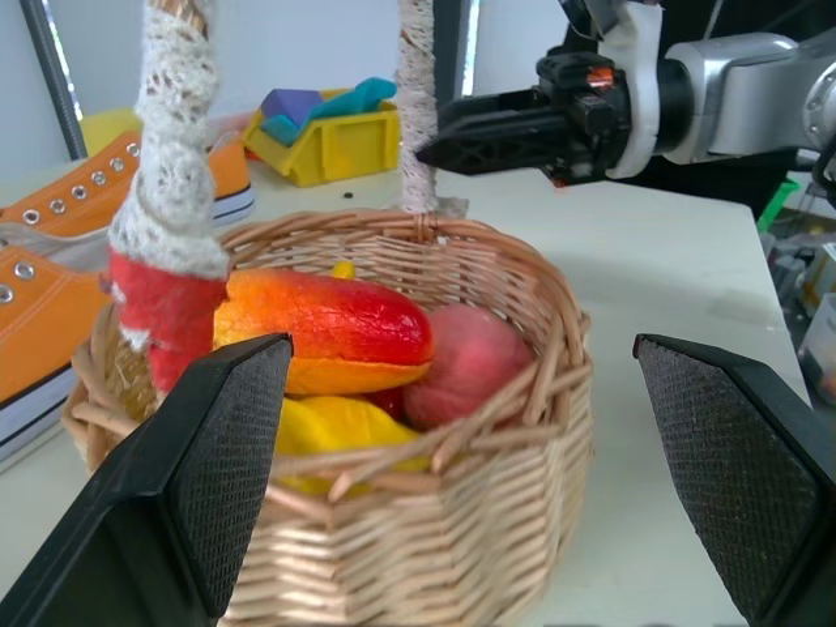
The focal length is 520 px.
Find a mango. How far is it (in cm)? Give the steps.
Pixel: (361, 336)
Edge pixels: (315, 395), (332, 277)
Size in the image = √((332 - 315)² + (395 - 277)²) = 119 px
Real size ≈ 5.1 cm
Distance = focal length × real size / size in the image = 520 × 5.1 / 119 = 22.3 cm
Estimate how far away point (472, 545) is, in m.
0.149
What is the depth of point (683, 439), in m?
0.087
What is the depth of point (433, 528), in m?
0.137
